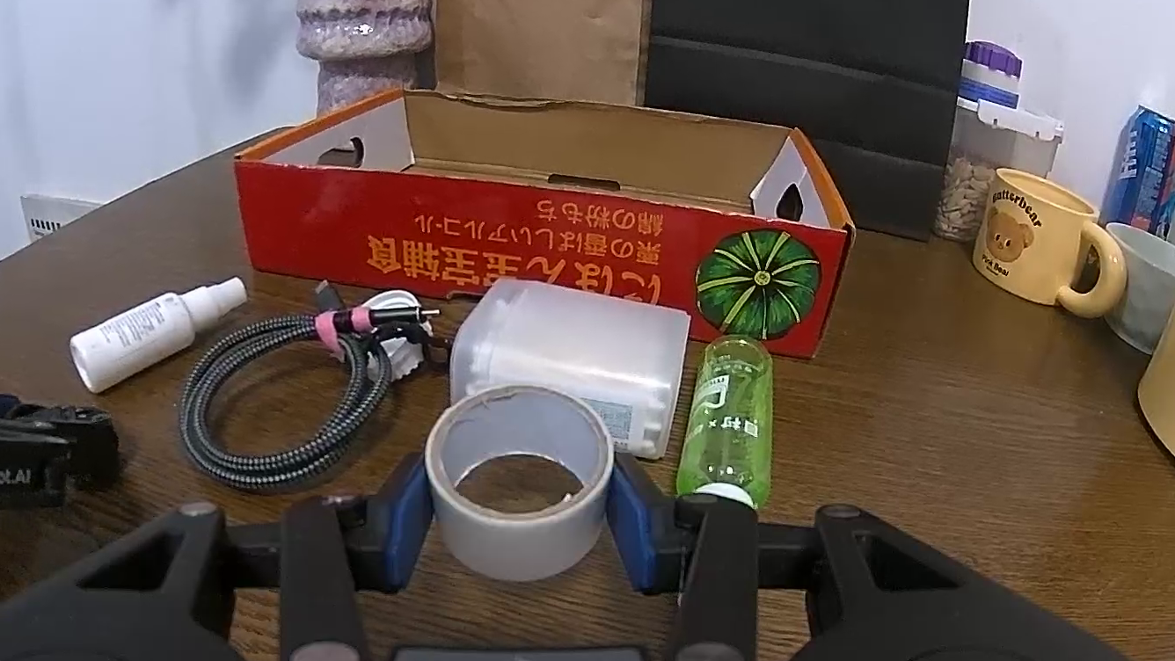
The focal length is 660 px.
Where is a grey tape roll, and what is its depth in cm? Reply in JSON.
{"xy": [507, 418], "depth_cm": 15.4}
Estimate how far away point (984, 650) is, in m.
0.048
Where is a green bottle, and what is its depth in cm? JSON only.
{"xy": [726, 454], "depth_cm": 20.4}
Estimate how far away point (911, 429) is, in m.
0.258
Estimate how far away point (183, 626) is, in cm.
5.6
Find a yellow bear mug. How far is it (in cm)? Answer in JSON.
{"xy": [1039, 228], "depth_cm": 35.6}
